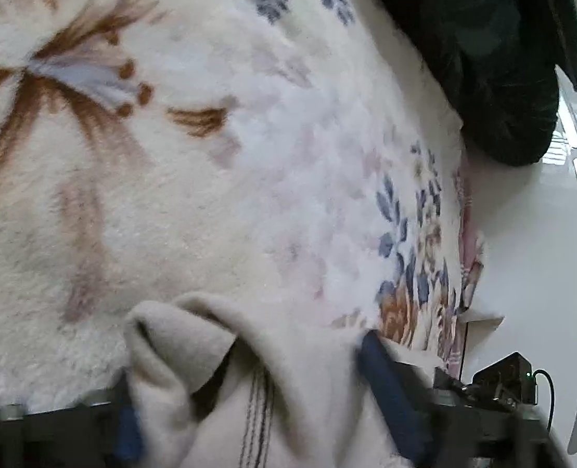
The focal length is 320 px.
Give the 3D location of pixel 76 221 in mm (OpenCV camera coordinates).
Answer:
(-58, -4, 74)

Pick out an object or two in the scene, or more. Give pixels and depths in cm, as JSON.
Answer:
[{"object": "small beige garment", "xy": [276, 457], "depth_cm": 7.4}, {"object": "dark green garment", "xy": [463, 10], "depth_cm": 28.2}, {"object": "fluffy floral blanket", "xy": [140, 187], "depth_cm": 9.0}]

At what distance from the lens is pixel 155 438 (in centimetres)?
6.8

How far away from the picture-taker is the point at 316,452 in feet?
0.255

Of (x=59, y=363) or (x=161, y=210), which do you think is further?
(x=161, y=210)

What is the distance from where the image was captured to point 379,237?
8.61 inches

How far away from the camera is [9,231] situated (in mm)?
58

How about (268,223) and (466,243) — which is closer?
(268,223)

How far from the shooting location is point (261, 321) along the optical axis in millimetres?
91

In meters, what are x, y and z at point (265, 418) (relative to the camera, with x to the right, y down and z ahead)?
(-0.006, 0.054, 0.082)

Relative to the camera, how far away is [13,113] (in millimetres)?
59

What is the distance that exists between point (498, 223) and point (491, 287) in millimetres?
151

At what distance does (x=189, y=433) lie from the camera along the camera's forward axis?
0.075m

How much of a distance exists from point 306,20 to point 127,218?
0.578 feet

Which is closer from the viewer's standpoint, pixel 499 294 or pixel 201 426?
pixel 201 426

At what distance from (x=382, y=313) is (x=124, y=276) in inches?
7.26

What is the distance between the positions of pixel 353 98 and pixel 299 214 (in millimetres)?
112

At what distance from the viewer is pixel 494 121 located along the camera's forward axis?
53.7 cm
